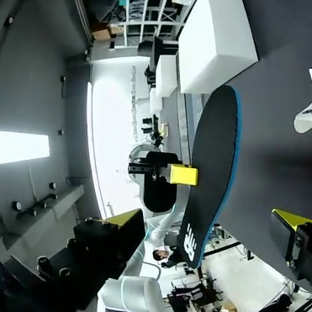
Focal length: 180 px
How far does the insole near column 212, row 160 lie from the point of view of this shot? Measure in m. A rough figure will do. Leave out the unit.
0.19
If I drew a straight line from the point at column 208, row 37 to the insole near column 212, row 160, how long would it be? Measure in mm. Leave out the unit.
412
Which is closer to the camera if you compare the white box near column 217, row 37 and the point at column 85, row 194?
white box near column 217, row 37
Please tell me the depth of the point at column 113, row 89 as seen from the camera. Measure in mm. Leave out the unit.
4450
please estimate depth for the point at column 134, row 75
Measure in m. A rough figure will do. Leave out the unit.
3.86
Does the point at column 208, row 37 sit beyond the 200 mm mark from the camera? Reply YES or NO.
YES
